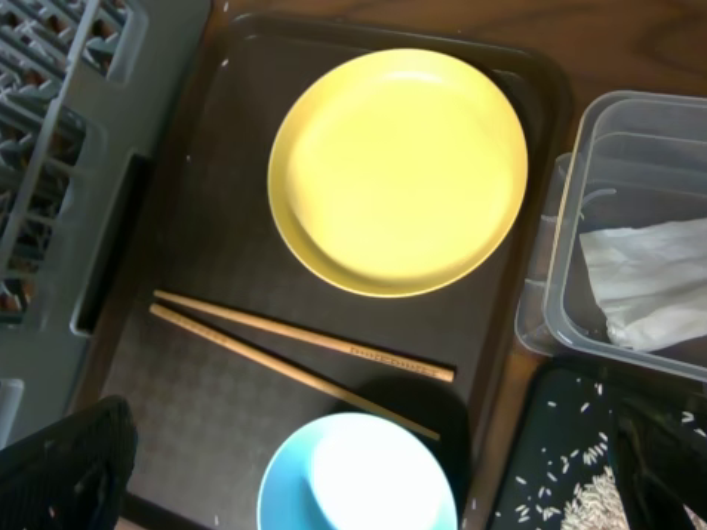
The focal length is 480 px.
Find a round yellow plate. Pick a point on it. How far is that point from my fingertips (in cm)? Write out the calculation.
Where the fingertips would meet: at (365, 441), depth: about 9.5 cm
Round yellow plate: at (397, 165), depth: about 36.1 cm
Forward = object depth - fingertip depth = 36.1 - 9.5 = 26.6 cm
Right of the fingertips: about 2.4 cm
Down from the fingertips: about -10.9 cm
Distance = sqrt(forward^2 + right^2 + down^2) = sqrt(26.6^2 + 2.4^2 + (-10.9)^2) = 28.8 cm
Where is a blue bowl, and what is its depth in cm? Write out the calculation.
Location: (352, 449)
Opposite edges: (266, 473), (442, 473)
Apparent size = 442 - 266 = 176 px
Physical size: about 11.1 cm
Depth = focal length * physical size / apparent size = 480 * 11.1 / 176 = 30.3 cm
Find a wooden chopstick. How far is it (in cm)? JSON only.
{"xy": [365, 353], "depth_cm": 34.2}
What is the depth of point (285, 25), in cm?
40.7
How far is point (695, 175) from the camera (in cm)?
30.1
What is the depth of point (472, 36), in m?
0.37
